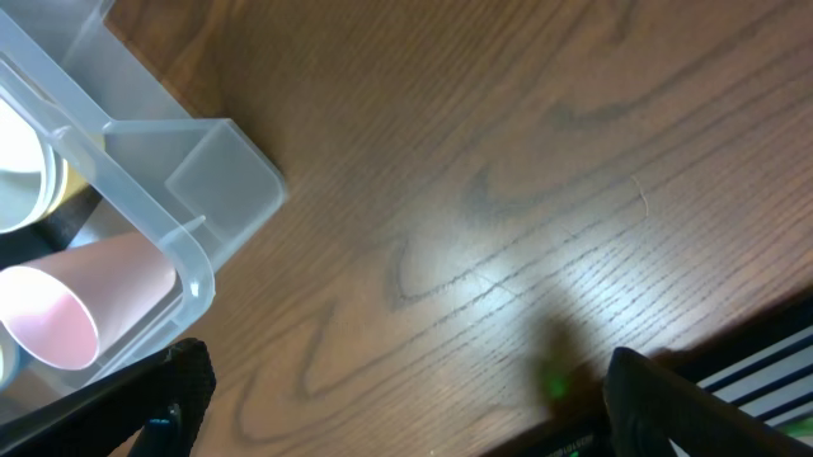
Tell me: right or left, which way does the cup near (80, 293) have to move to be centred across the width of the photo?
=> Right.
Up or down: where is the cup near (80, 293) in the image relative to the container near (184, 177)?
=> Down.
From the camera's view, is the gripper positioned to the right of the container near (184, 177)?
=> Yes.
